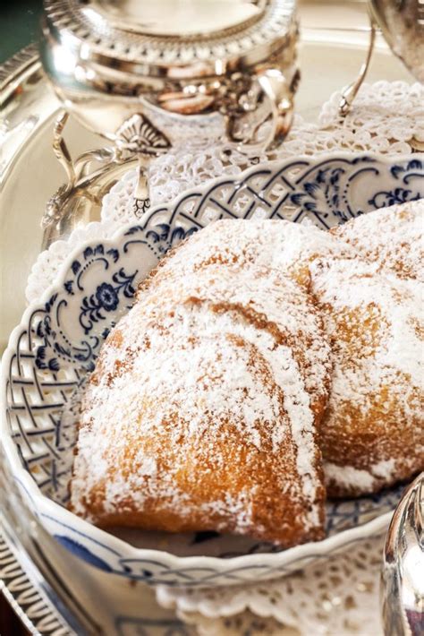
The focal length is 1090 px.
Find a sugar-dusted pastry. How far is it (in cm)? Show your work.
Position in the image: (207, 413)
Edges: (148, 528), (275, 279)
Size in pixels = sqrt((275 - 148)^2 + (528 - 279)^2) = 280 px
True size: about 9.5 cm
Depth = focal length * true size / size in pixels = 1090 * 9.5 / 280 = 37.0 cm
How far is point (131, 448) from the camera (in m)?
0.366
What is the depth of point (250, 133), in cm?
44.7
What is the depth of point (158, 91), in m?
0.414
